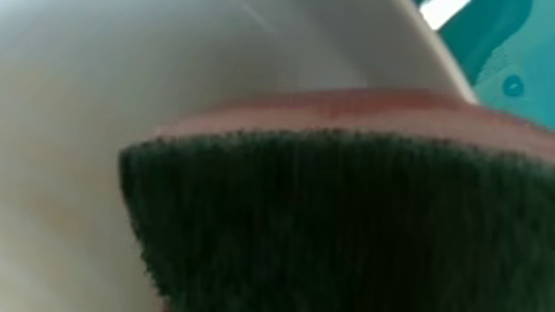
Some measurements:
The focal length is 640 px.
### Is pixel [416, 163] nearer to the camera than pixel [330, 79], or the other way round?
(1) pixel [416, 163] (2) pixel [330, 79]
1

### Depth estimate for pixel [328, 46], please.
(1) 190 millimeters (2) 91 millimeters
2

### How much distance separates the camera from pixel [536, 8]?
(1) 207 millimeters (2) 98 millimeters
2

